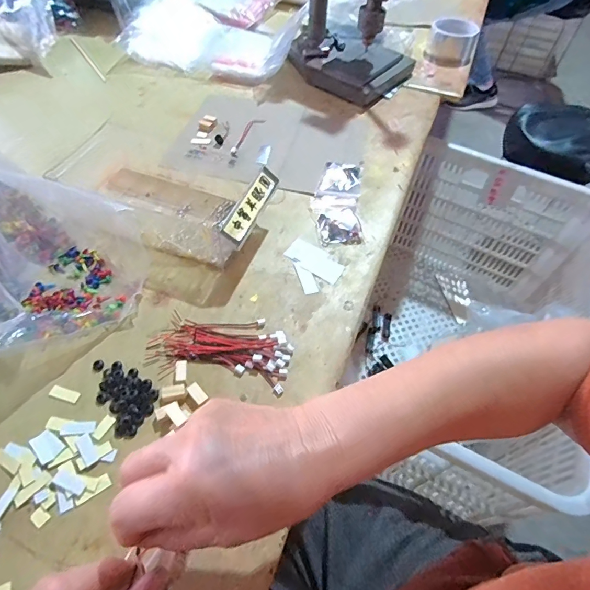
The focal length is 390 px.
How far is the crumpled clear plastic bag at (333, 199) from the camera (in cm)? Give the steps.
Opposite edges: (335, 162), (337, 244)
Physical span ≈ 11.1 cm
Apparent span = sqrt((337 - 335)^2 + (244 - 162)^2) = 82 px
Depth = focal length * physical span / apparent span = 390 * 11.1 / 82 = 52.8 cm
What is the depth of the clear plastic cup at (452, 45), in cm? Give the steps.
Opposite edges: (459, 18), (446, 67)
Physical span ≈ 10.3 cm
Apparent span = sqrt((459 - 446)^2 + (67 - 18)^2) = 51 px
Depth = focal length * physical span / apparent span = 390 * 10.3 / 51 = 78.8 cm
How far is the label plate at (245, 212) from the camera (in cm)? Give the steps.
Opposite edges: (274, 175), (227, 239)
Physical span ≈ 8.9 cm
Apparent span = sqrt((274 - 227)^2 + (239 - 175)^2) = 79 px
Depth = focal length * physical span / apparent span = 390 * 8.9 / 79 = 43.9 cm
